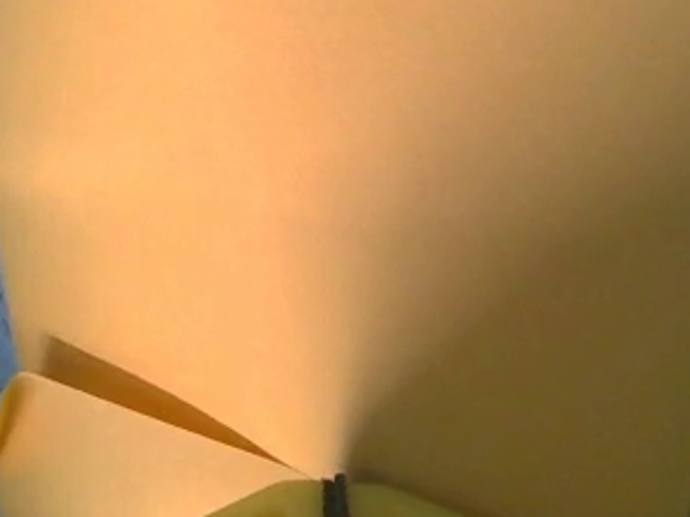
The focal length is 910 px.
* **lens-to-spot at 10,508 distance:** 15 cm
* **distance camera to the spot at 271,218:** 9 cm
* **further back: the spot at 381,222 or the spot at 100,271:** the spot at 100,271
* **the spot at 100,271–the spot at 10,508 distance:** 6 cm
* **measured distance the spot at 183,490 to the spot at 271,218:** 4 cm
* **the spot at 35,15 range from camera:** 12 cm
